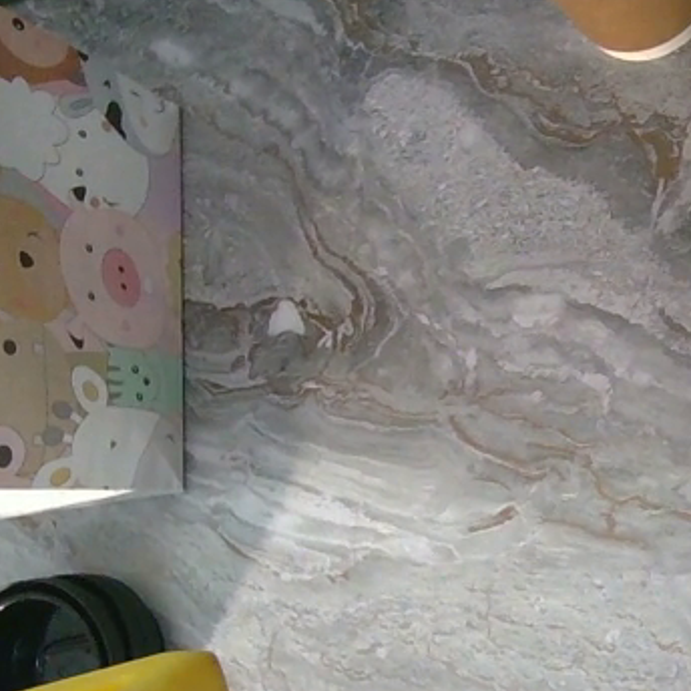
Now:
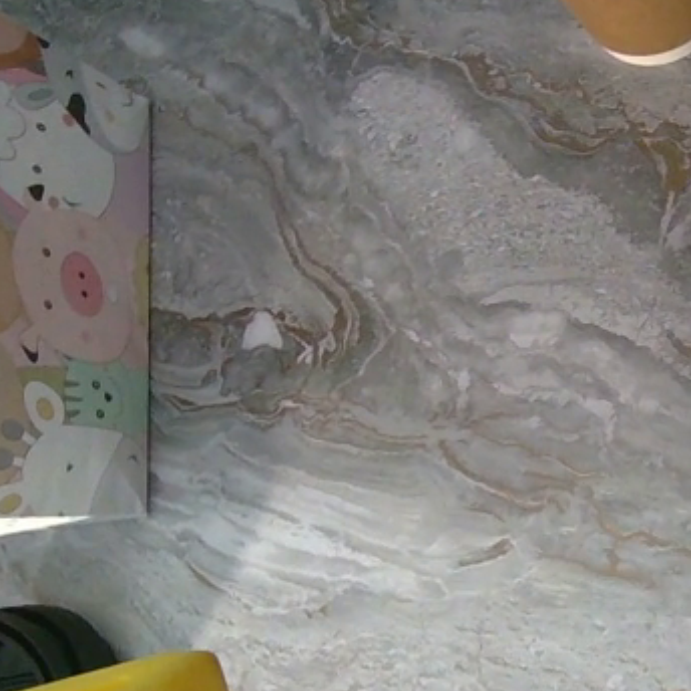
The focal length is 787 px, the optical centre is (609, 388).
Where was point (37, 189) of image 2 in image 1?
[79, 191]
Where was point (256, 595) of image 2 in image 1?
[283, 563]
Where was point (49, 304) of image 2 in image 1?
[92, 295]
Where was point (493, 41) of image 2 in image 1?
[494, 42]
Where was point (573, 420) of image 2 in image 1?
[572, 394]
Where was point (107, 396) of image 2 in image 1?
[145, 380]
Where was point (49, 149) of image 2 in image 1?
[89, 154]
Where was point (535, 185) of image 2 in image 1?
[535, 176]
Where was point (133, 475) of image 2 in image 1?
[170, 452]
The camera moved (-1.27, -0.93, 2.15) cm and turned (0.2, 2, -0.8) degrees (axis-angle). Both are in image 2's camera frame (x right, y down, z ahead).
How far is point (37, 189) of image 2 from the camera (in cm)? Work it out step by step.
Match in image 1: (79, 191)
Lens distortion: too large to triangulate
Estimated depth ~ 32.6 cm
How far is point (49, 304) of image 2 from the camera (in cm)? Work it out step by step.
Match in image 1: (92, 295)
Lens distortion: too large to triangulate
Estimated depth ~ 32.2 cm
